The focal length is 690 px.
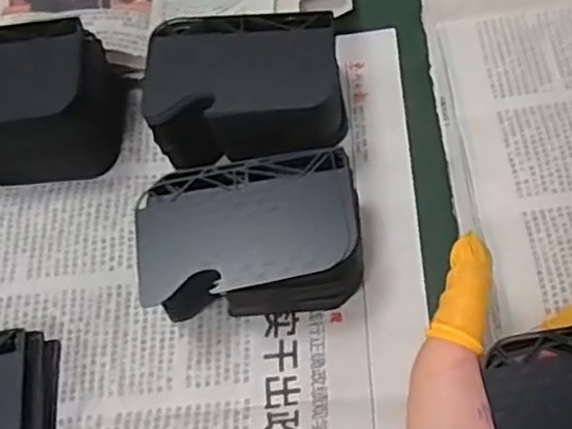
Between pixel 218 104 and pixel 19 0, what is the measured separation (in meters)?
0.14

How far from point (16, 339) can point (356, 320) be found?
5.65 inches

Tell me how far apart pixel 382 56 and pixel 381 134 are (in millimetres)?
47

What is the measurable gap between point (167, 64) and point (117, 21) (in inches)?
2.67

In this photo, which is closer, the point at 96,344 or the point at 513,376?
the point at 513,376

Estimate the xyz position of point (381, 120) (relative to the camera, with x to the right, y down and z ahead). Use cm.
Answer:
(5.0, -4.9, 35.6)

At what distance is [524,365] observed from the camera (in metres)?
0.24

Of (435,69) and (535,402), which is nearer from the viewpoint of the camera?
(535,402)

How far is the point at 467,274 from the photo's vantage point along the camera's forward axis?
0.25 m

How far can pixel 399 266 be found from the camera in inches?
12.65

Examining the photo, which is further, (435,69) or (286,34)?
(435,69)

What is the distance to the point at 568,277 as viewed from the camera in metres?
0.29

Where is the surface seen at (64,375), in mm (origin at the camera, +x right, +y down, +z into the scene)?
(-95, 71, 329)

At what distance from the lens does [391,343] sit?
305mm

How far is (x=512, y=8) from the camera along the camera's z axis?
363 millimetres

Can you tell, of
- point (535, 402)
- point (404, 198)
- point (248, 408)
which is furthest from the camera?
point (404, 198)

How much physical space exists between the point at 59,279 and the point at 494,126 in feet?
0.72

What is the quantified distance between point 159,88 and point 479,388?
19.0cm

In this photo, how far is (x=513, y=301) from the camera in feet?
0.97

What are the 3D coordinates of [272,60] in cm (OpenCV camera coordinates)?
(-0.5, -6.9, 31.6)

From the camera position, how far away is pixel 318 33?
32.1 centimetres

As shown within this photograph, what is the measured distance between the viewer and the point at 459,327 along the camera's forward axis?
245mm

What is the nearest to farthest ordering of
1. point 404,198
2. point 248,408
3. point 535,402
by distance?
point 535,402 < point 248,408 < point 404,198
